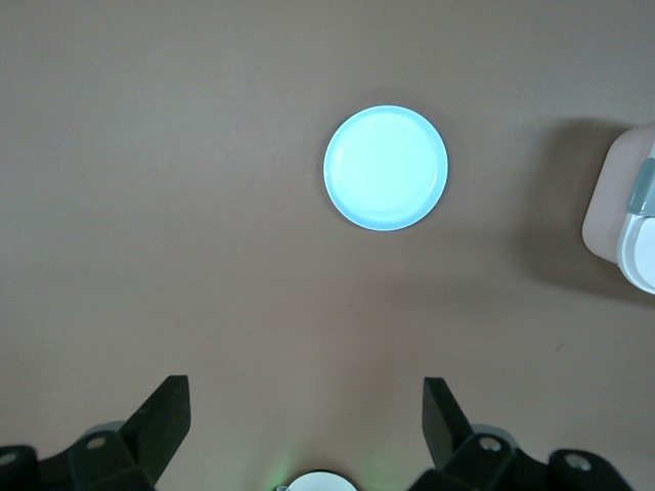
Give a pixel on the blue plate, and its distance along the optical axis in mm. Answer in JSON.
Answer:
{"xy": [385, 168], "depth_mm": 608}

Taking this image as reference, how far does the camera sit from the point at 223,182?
63.5cm

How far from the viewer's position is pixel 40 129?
637mm

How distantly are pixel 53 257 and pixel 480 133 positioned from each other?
28.86 inches

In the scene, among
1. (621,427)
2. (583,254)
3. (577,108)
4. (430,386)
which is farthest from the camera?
(621,427)

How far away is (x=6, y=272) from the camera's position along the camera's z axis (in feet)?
2.257

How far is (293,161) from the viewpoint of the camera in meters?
0.622

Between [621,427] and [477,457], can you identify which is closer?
[477,457]

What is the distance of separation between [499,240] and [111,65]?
667mm

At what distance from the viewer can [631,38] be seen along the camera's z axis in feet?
1.836

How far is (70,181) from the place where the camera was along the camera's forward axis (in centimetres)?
65.1

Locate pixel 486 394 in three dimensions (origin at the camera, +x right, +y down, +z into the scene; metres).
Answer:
(0.267, 0.248, 0.676)

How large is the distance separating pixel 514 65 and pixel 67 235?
76.3 centimetres

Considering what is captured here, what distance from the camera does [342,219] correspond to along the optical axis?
2.081 ft

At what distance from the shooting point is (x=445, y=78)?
0.585 meters

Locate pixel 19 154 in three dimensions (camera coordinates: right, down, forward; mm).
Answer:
(-511, -156, 647)

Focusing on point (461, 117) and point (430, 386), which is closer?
point (430, 386)

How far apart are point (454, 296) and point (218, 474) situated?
548 mm
